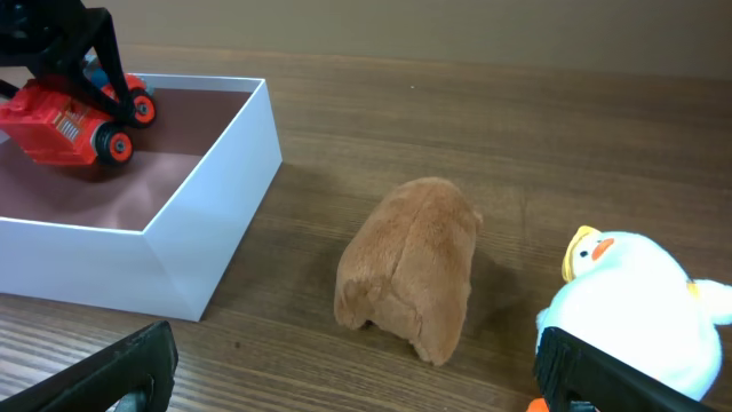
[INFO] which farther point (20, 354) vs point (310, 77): Point (310, 77).
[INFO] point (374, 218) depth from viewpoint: 21.7 cm.
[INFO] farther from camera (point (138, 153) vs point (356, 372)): Point (138, 153).
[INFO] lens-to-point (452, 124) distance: 44.0 cm.
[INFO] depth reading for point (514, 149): 39.9 cm.
